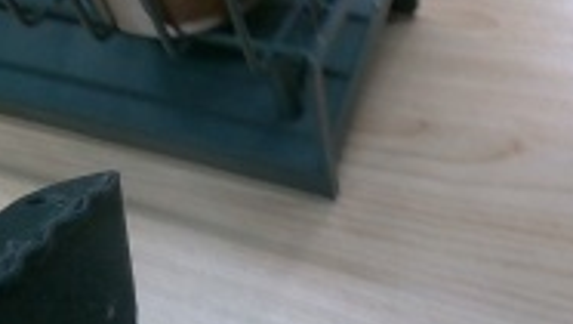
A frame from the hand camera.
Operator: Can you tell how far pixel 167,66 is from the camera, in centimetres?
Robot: 24.2 cm
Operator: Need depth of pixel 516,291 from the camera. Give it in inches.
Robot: 7.4 in
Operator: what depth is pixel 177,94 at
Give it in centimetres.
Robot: 23.8 cm
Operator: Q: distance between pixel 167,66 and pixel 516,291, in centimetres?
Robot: 13.9 cm
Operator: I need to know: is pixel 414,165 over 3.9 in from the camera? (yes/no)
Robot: yes
